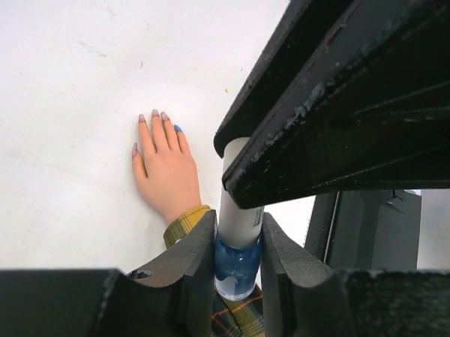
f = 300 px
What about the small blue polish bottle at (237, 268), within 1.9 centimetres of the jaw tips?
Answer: Nope
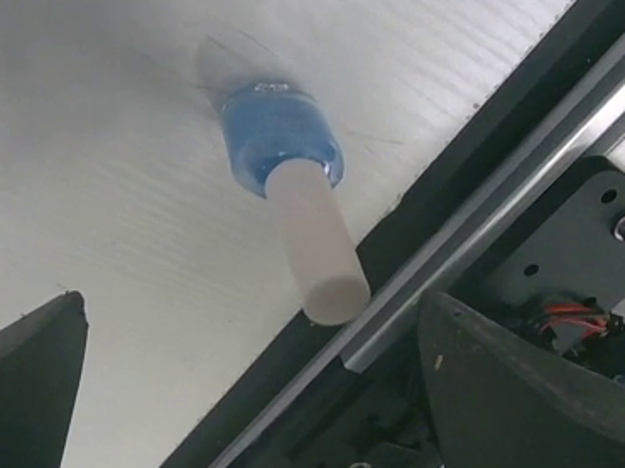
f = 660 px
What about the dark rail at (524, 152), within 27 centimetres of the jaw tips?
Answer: Yep
